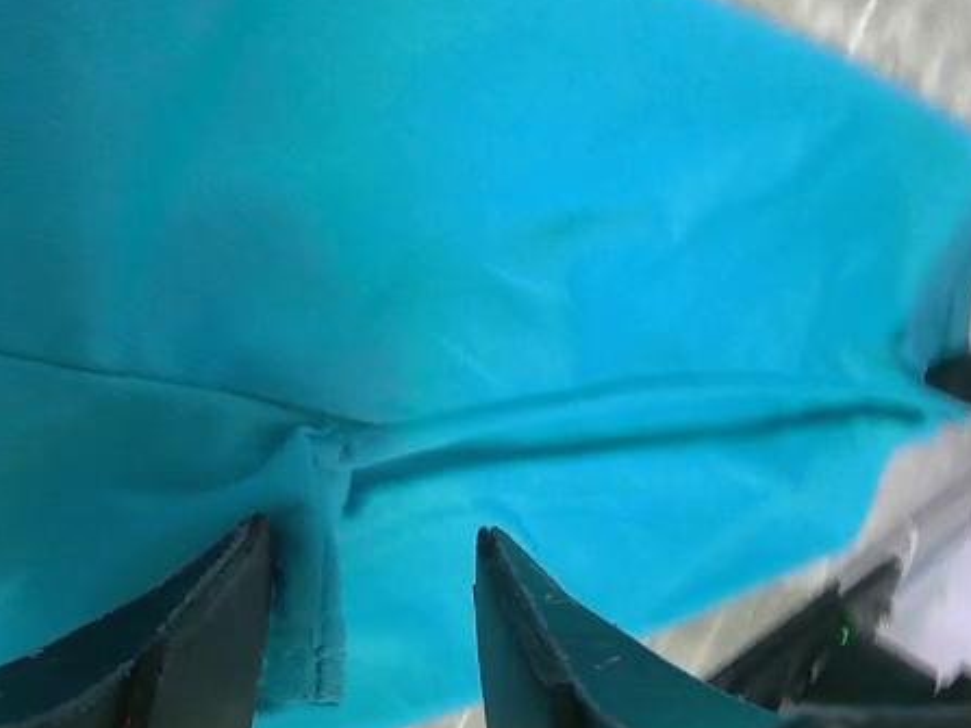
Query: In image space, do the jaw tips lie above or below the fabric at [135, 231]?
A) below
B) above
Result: A
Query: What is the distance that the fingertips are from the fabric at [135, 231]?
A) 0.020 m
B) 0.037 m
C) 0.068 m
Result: C
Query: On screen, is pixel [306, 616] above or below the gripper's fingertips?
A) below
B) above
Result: A
